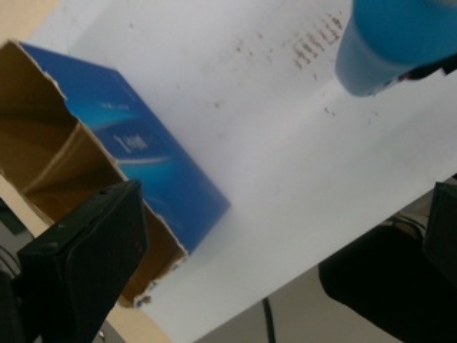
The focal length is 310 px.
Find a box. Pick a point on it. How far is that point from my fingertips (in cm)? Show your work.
Where the fingertips would meet: pixel (279, 192), depth: about 11.4 cm
Box: pixel (57, 120), depth: about 40.5 cm
Forward = object depth - fingertip depth = 40.5 - 11.4 = 29.1 cm
Right of the fingertips: about -26.6 cm
Down from the fingertips: about -7.5 cm
Distance = sqrt(forward^2 + right^2 + down^2) = sqrt(29.1^2 + (-26.6)^2 + (-7.5)^2) = 40.1 cm
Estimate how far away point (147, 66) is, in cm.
41.7
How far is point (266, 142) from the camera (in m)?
0.414
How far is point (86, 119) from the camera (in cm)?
28.0
